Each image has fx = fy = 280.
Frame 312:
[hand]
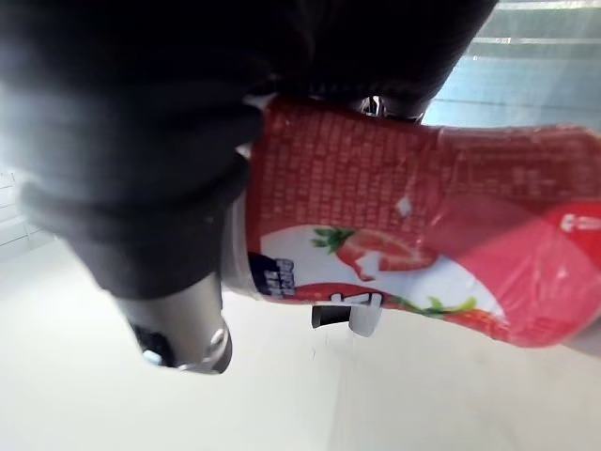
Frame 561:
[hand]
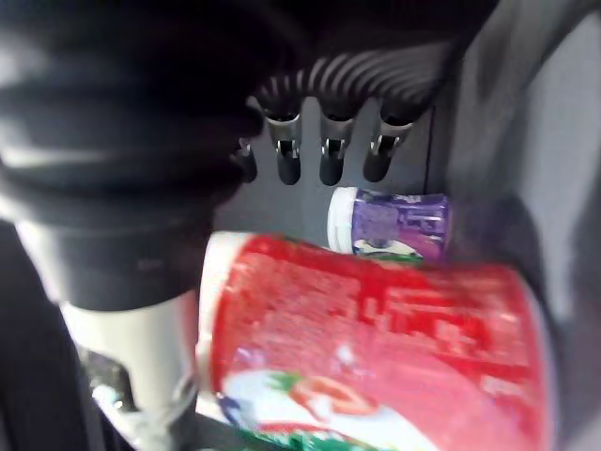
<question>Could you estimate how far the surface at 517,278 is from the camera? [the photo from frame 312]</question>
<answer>0.070 m</answer>
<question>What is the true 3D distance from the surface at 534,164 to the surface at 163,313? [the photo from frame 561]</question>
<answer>0.111 m</answer>
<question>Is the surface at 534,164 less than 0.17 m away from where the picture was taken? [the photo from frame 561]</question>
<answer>yes</answer>
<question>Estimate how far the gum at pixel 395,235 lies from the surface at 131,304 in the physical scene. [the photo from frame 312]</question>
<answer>0.067 m</answer>
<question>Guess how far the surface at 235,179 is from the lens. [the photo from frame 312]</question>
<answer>0.065 m</answer>
